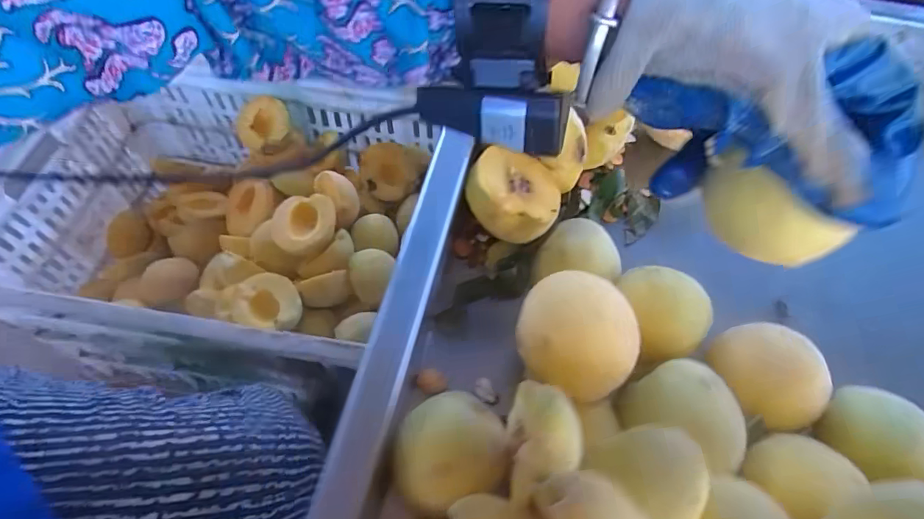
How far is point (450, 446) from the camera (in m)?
0.253
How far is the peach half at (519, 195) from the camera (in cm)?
34.8
